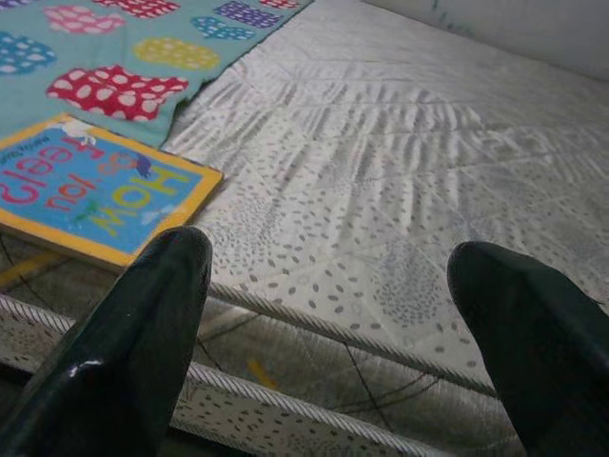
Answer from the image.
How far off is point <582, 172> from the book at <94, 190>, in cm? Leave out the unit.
74.2

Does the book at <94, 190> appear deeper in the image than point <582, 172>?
nope

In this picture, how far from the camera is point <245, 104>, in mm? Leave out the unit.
550

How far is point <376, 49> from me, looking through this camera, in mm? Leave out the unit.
904

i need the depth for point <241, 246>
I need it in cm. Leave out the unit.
34.4

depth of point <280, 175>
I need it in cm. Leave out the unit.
43.9

